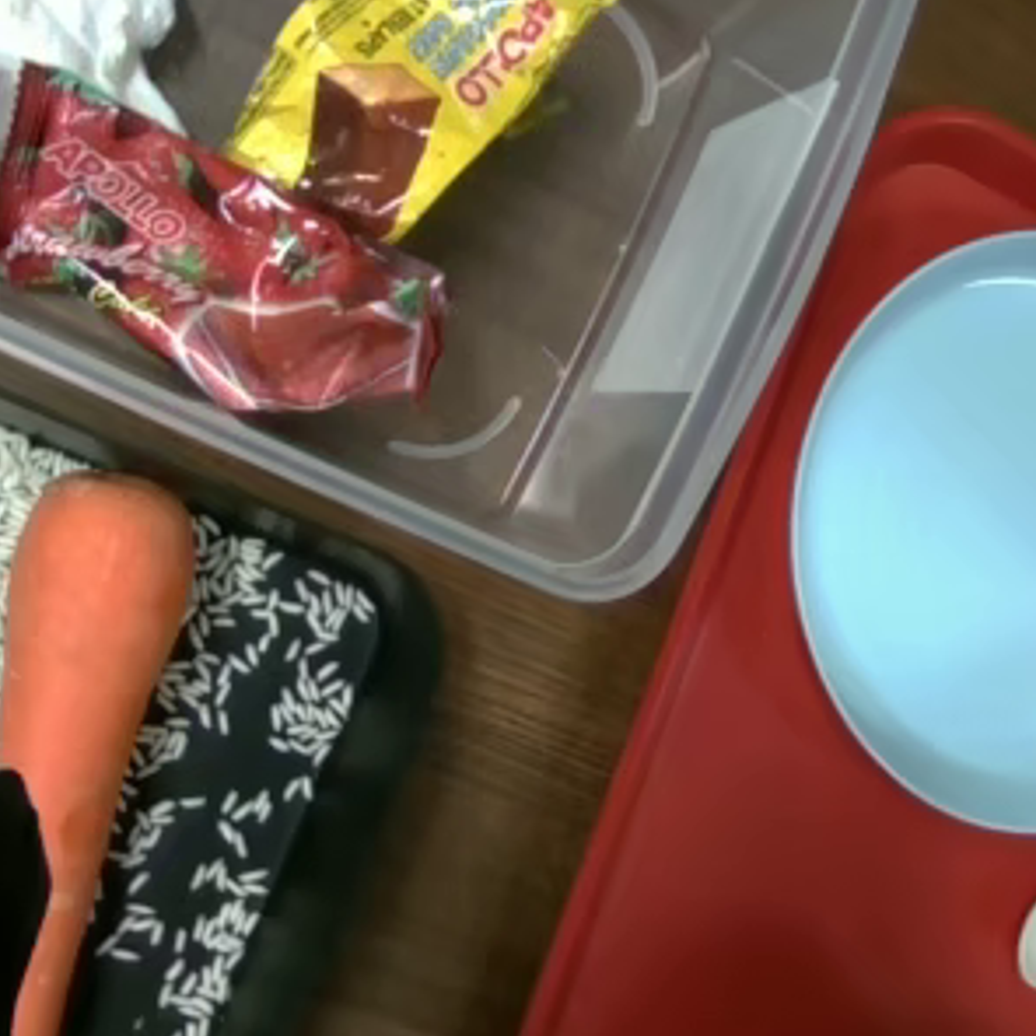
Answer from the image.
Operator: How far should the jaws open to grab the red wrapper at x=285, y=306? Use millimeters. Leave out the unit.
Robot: 47
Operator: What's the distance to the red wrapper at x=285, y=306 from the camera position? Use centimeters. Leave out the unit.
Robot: 26.2
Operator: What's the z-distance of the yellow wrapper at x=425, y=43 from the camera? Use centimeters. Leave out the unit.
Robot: 27.8
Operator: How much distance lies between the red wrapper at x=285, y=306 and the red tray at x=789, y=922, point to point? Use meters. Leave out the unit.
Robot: 0.230
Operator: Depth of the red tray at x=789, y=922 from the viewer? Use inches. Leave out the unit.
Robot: 13.3
